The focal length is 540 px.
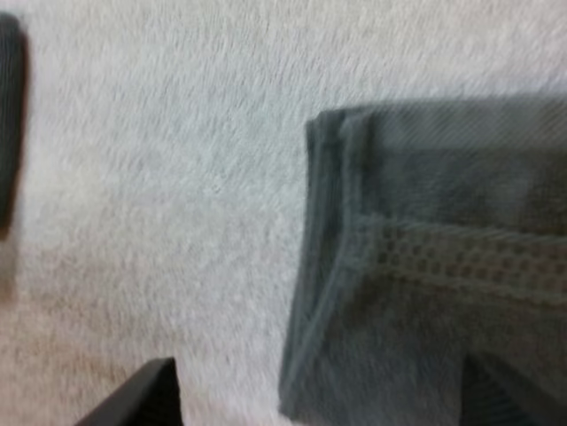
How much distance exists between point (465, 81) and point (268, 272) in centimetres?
13.2

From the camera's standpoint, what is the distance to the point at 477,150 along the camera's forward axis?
9.04 inches

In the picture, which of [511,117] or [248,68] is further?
[248,68]

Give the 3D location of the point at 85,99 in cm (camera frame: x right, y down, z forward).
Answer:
(-12.7, -7.5, 33.8)

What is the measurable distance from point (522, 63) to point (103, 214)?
24.5cm

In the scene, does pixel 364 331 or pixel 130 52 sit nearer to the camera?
pixel 364 331

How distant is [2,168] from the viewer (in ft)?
1.156

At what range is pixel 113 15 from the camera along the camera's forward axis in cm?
32.6

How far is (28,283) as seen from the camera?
14.27 inches

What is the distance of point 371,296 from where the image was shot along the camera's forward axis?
249 mm

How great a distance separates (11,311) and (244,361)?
184mm

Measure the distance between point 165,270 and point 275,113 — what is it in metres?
0.111

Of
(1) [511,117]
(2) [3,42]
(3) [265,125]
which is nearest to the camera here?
(1) [511,117]

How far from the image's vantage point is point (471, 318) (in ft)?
0.758

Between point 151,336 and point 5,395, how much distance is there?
0.134 m

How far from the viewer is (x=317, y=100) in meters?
0.267

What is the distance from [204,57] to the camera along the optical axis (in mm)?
297

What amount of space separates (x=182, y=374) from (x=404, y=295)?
13.9 cm

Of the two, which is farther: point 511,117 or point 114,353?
point 114,353

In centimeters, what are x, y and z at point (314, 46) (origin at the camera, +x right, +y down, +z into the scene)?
(1.2, -8.6, 26.7)

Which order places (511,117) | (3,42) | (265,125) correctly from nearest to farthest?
(511,117)
(265,125)
(3,42)

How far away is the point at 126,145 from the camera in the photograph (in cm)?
32.4

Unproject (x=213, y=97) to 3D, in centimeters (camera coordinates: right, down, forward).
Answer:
(-4.2, -6.8, 29.5)
